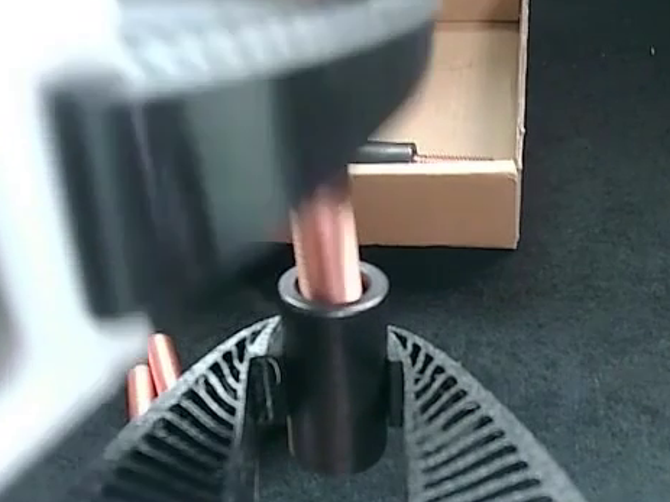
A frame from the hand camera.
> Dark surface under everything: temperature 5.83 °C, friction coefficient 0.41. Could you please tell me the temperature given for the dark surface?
5.83 °C
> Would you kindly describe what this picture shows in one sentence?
Two ribbed gripper fingers hold an upright black tube with copper-coloured rod material in its open top, while a blurry device looms above, more coppery rods lie to the left, and an open cardboard box sits behind on a dark surface.
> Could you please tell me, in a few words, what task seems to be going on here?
Putting copper-coloured rods into a black tube
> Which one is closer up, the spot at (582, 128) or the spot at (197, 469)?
The spot at (197, 469)
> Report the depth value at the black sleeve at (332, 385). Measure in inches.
4.5 inches
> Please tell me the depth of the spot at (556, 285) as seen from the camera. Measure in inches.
8.6 inches
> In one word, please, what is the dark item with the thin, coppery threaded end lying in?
Box
